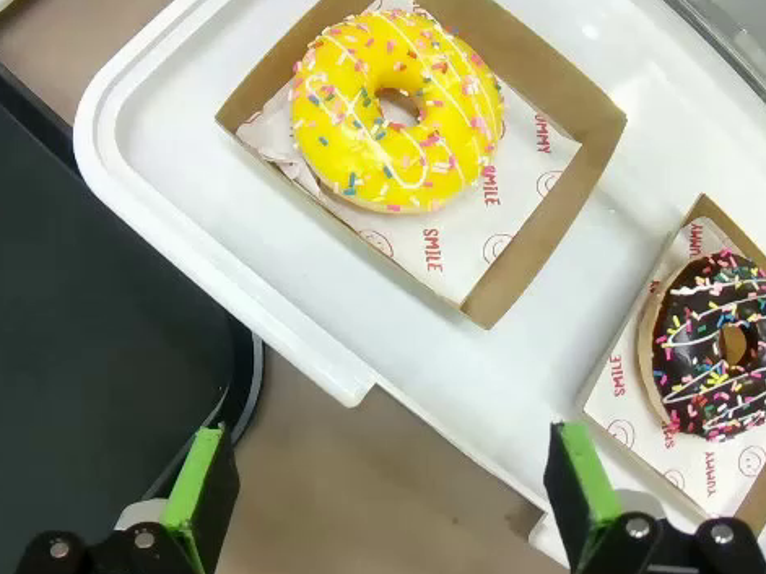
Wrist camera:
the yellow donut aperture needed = 8.9 cm
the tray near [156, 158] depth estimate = 24.8 cm
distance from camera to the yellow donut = 23.3 cm
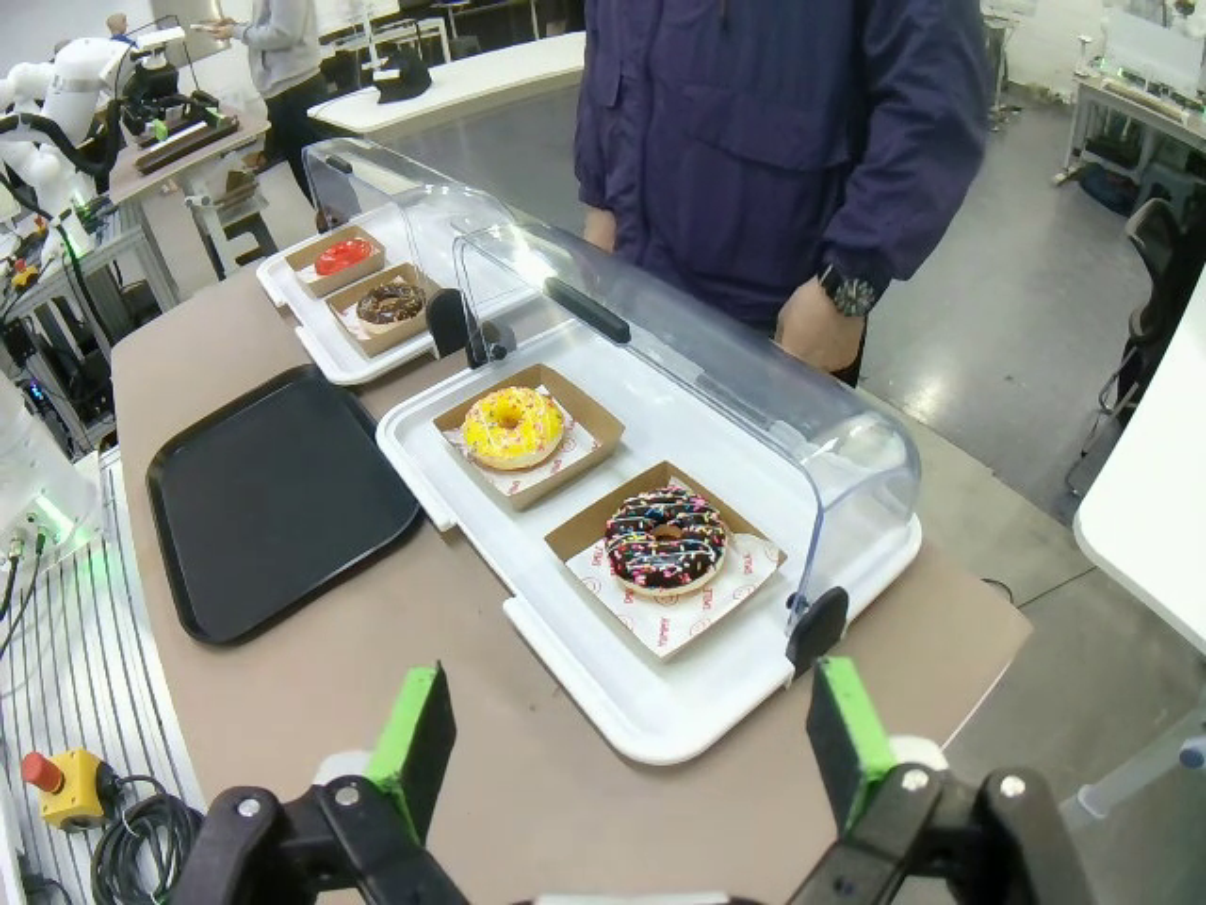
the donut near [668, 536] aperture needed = 9.0 cm
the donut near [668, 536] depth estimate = 51.0 cm
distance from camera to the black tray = 64.3 cm
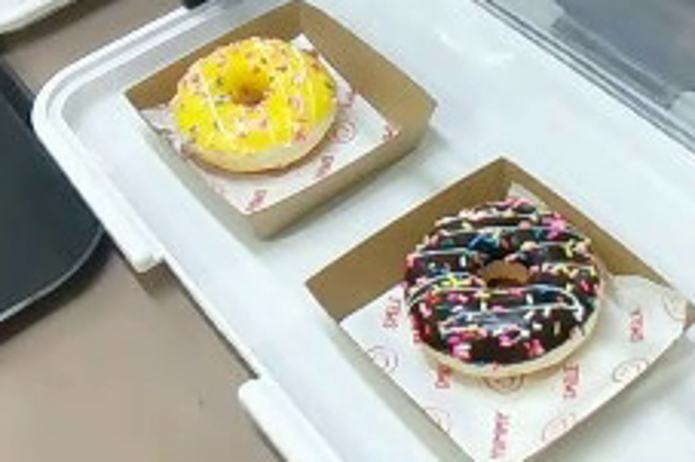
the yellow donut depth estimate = 63.6 cm
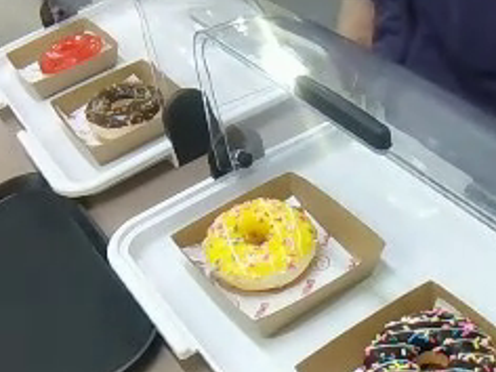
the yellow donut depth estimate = 63.6 cm
